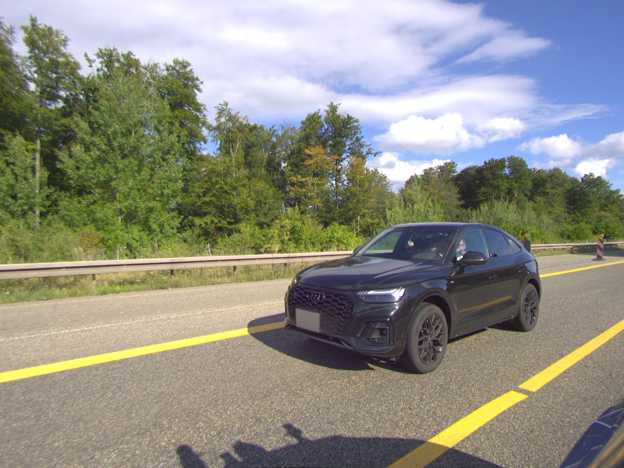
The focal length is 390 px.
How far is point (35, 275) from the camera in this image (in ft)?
27.2

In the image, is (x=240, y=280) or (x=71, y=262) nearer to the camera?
(x=71, y=262)

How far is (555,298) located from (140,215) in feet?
59.9

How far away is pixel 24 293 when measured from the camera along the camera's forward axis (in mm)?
8287

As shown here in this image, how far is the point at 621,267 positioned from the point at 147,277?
19269 mm

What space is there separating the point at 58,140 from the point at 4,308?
5421cm

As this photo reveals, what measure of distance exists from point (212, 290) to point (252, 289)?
98cm

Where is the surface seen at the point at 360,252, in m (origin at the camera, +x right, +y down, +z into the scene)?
(0.73, 0.26, 5.91)

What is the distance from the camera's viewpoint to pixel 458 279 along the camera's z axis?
4.58 metres

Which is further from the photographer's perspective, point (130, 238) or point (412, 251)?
point (130, 238)

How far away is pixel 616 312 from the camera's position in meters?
7.47

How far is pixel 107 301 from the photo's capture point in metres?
7.82

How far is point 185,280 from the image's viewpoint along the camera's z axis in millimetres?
10412

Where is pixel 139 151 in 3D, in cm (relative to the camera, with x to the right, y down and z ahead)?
(-879, -402, 1931)

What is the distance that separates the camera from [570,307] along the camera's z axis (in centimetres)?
797

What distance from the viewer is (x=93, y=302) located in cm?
765

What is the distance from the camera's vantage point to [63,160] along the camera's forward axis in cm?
1898

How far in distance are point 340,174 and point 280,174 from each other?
1802 cm

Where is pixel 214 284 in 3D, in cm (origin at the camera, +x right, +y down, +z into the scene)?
(-263, 132, 1031)

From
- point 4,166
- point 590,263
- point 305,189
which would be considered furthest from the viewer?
point 305,189

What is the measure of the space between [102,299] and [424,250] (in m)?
6.52

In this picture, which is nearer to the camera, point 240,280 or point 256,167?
point 240,280

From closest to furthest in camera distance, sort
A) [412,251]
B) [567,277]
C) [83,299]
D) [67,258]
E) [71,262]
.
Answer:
[412,251] → [83,299] → [71,262] → [67,258] → [567,277]
